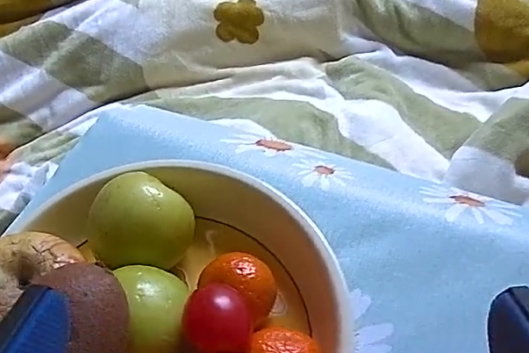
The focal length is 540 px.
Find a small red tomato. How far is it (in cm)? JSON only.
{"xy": [216, 313], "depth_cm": 21.1}
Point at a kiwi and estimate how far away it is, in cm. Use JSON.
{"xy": [98, 308], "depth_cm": 18.8}
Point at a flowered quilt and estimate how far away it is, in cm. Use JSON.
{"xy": [435, 7], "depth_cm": 62.9}
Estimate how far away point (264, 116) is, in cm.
55.1
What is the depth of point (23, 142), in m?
0.67
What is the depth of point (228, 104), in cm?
61.6
